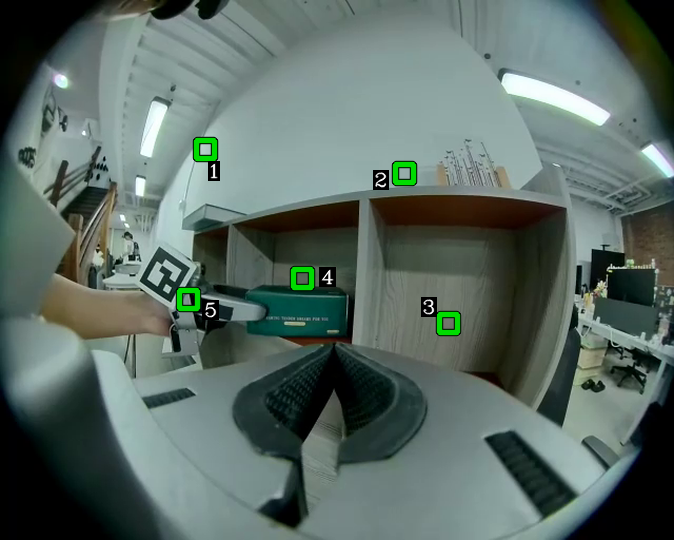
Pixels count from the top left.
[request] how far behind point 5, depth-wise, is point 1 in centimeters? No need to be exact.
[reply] About 76 centimeters.
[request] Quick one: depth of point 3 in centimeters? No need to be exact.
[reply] About 25 centimeters.
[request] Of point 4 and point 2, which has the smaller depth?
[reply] Point 2.
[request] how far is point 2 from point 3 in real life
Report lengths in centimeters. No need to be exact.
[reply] About 30 centimeters.
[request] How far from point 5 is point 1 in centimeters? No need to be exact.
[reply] About 158 centimeters.
